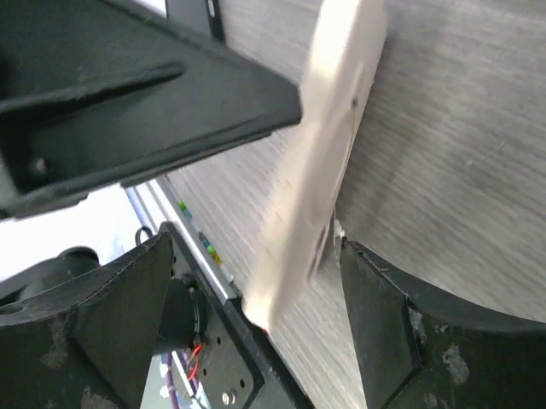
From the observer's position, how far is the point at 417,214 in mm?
176

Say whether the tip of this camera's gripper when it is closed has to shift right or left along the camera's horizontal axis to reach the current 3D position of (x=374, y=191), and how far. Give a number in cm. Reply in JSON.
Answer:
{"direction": "right", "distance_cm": 6.1}

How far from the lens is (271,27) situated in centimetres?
26.4

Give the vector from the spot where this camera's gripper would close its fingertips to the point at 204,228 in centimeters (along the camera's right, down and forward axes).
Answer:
(-5.5, 0.5, 18.8)

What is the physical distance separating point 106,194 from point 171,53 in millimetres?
526

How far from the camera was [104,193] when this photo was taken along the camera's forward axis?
0.570 metres

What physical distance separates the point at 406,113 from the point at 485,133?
39 millimetres

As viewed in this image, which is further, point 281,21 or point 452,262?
point 281,21

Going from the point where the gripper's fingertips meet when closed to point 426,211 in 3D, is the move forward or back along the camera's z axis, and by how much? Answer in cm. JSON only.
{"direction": "forward", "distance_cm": 2.4}

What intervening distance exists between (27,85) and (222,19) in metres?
0.260

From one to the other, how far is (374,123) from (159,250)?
12.8cm

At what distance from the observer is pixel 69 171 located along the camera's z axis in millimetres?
97

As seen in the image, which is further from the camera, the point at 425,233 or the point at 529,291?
the point at 425,233

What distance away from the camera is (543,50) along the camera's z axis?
0.455 ft

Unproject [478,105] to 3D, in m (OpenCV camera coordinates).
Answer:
(0.086, -0.042, 0.156)

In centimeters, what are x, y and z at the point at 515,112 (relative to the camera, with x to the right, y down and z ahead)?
(9.4, -3.6, 14.5)

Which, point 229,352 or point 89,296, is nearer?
point 89,296

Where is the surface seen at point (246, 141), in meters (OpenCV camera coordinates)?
(-0.008, -0.020, 0.116)

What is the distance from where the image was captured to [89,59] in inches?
3.86

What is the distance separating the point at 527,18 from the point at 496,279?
10.2cm

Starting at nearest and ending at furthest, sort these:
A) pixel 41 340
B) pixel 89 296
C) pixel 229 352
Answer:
pixel 41 340 < pixel 89 296 < pixel 229 352

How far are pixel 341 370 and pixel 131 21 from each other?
0.198m

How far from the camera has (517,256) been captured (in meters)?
0.144

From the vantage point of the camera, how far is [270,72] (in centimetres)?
11.0

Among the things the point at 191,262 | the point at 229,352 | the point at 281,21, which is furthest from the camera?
the point at 191,262

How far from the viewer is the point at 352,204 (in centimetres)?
20.6

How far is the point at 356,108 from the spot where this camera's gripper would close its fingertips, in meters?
0.087
